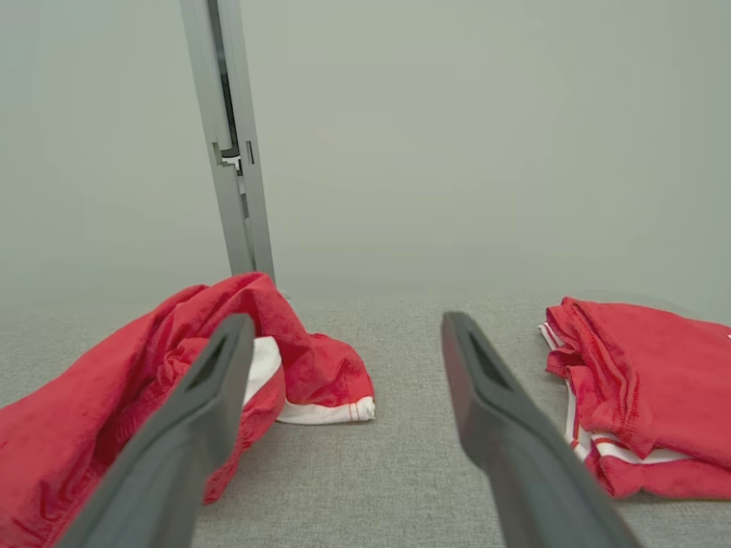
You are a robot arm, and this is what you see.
<question>Which is closer to where the photo was taken from, the spot at pixel (x=139, y=524) or the spot at pixel (x=557, y=58)? Return JSON.</question>
<answer>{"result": "spot at pixel (x=139, y=524)"}</answer>
<question>Can you estimate how far the spot at pixel (x=81, y=27) is from the spot at pixel (x=508, y=451), in cm? A rough figure will do. Return JSON.</question>
<answer>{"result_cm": 84}</answer>
<question>Is the spot at pixel (x=406, y=471) further away from the camera than the spot at pixel (x=81, y=27)? Return JSON.</question>
<answer>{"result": false}</answer>
<question>So how far away from us is the spot at pixel (x=466, y=281) in this picture, in cm? A rough figure will do. Return JSON.</question>
<answer>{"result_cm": 83}</answer>
<question>Report the depth difference of the spot at pixel (x=408, y=258) with respect to the spot at pixel (x=508, y=451). (Unit: cm) A rough figure will do. Return JSON.</question>
<answer>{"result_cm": 74}</answer>
<question>What distance is there between the spot at pixel (x=406, y=471) and the spot at pixel (x=408, y=258), in cm? A rough figure will do. Return JSON.</question>
<answer>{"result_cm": 55}</answer>
